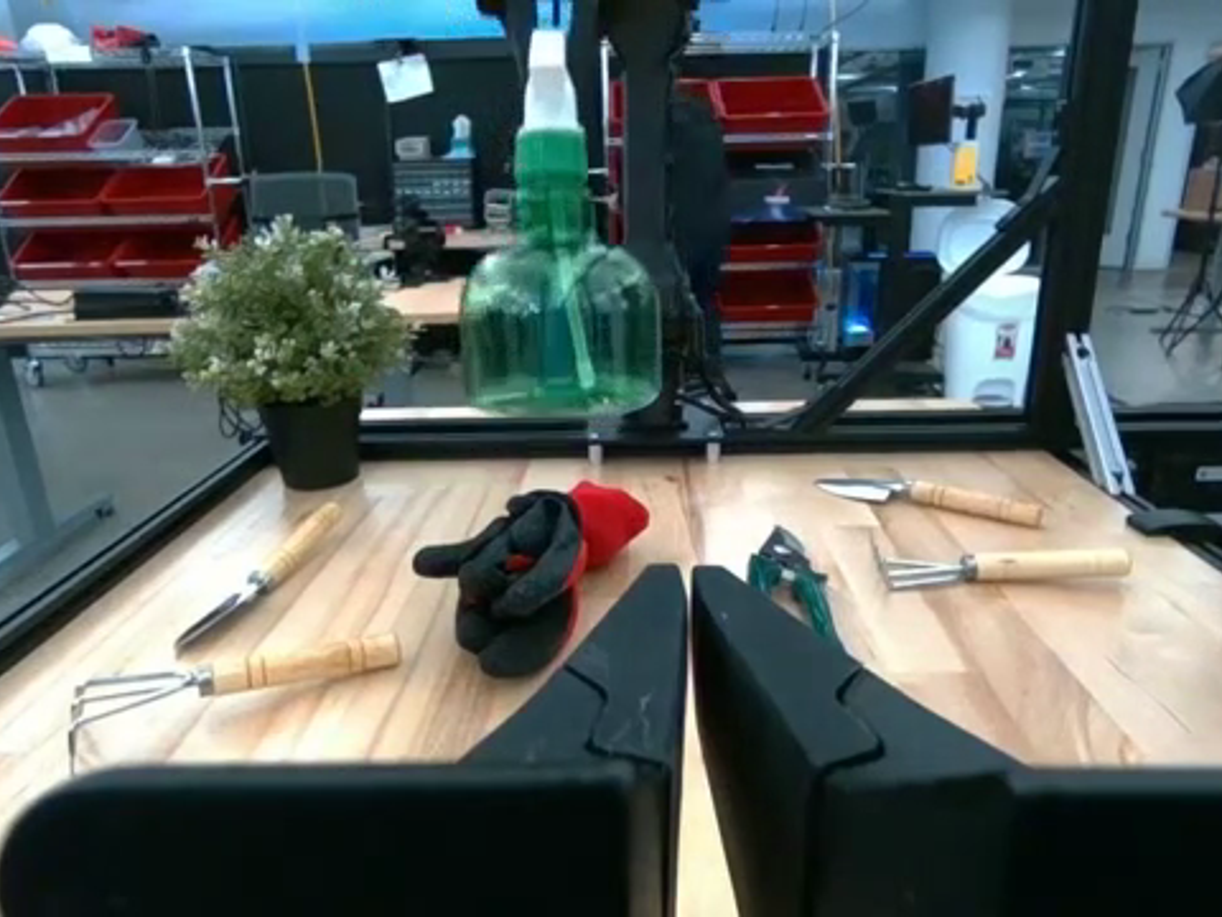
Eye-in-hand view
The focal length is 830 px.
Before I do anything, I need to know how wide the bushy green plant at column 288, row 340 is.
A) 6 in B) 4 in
A
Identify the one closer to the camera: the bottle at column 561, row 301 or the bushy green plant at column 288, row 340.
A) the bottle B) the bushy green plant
A
